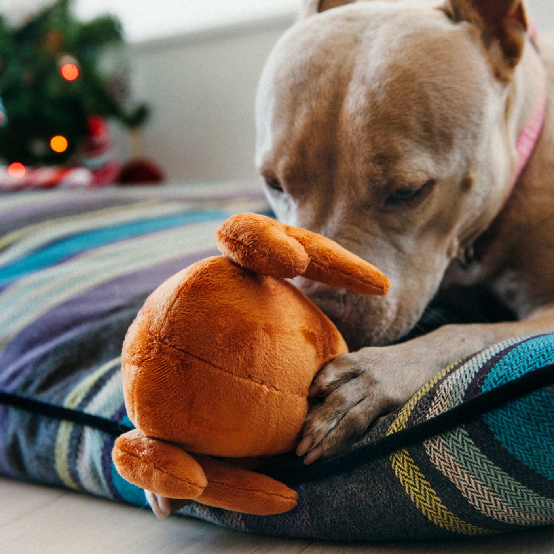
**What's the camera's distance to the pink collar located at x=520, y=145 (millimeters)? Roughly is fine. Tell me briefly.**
Approximately 680 mm.

